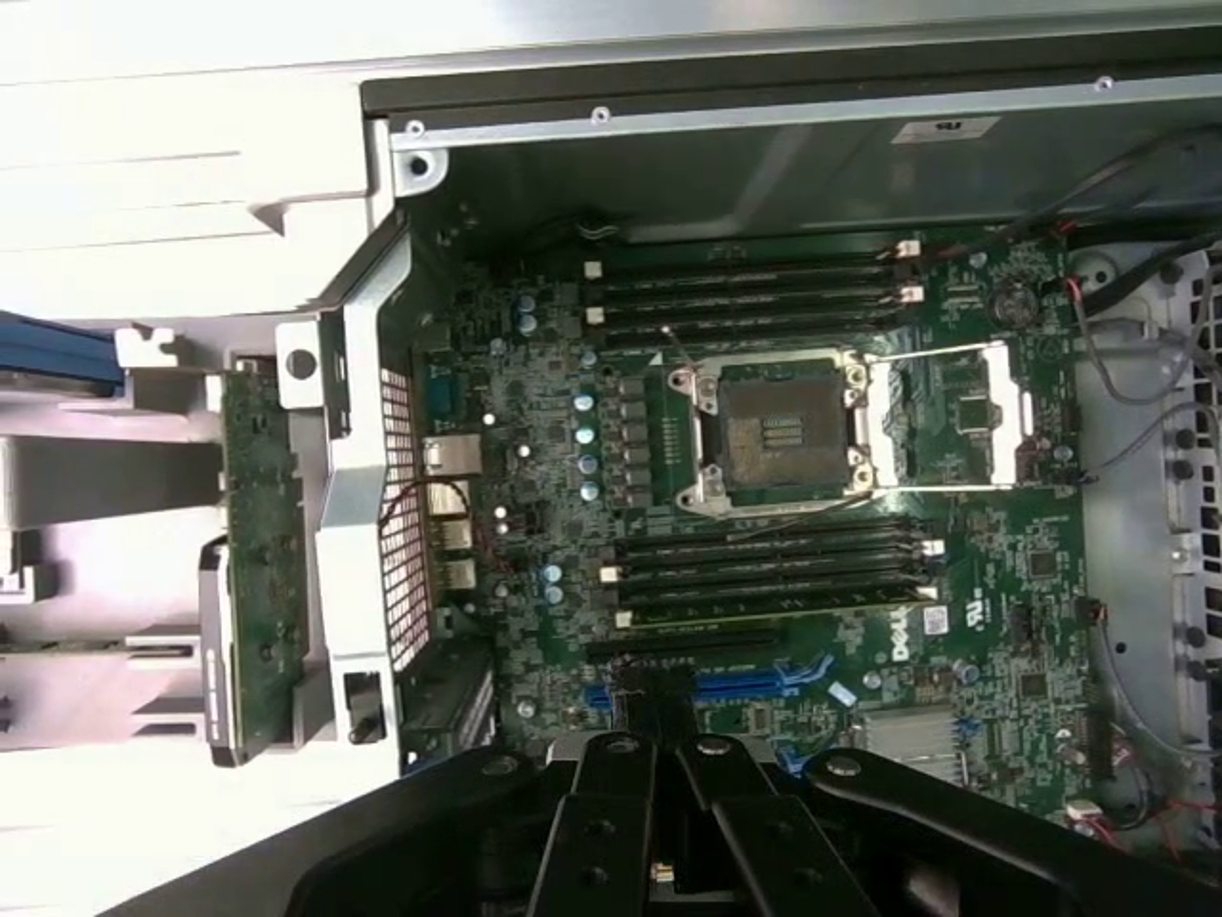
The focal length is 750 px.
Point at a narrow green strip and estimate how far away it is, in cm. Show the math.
Pixel: (262, 554)
Edges: (262, 372), (271, 747)
Span in the image = √((271 − 262)² + (747 − 372)²) = 375 px
Physical span ≈ 15.9 cm
Distance = focal length × physical span / span in the image = 750 × 15.9 / 375 = 31.8 cm
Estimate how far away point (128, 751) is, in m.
0.369
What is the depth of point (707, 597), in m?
0.347
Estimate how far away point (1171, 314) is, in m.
0.369
